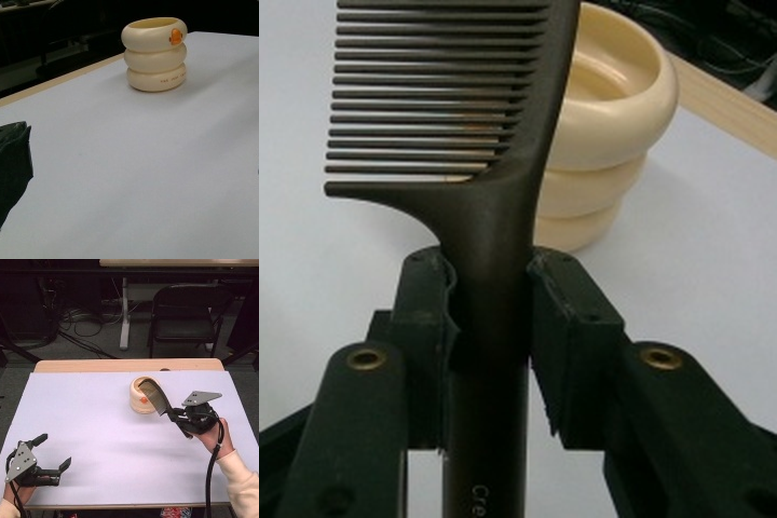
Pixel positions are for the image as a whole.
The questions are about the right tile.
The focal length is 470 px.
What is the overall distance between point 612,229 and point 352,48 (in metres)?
0.22

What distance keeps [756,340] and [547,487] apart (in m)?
0.14

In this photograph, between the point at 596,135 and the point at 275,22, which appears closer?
the point at 596,135

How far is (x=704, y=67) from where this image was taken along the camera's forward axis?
1.61 m

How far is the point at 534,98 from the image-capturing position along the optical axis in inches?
3.30

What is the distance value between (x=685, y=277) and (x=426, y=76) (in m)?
0.23

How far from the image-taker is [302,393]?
19.8 centimetres

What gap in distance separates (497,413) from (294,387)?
149mm

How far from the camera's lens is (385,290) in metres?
0.23

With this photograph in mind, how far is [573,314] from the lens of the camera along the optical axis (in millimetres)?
74

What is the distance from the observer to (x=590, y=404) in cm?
7.6

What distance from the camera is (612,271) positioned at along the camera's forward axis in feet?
0.89

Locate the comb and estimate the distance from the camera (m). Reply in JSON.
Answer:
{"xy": [467, 128], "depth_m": 0.084}

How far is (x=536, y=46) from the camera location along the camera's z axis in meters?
0.08

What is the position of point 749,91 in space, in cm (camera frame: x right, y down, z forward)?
(69.8, -51.2, 154.7)

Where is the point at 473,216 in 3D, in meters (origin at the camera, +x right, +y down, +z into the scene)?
(-0.008, -0.007, 0.083)

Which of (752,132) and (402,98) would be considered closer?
(402,98)

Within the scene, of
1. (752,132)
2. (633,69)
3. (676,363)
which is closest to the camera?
(676,363)
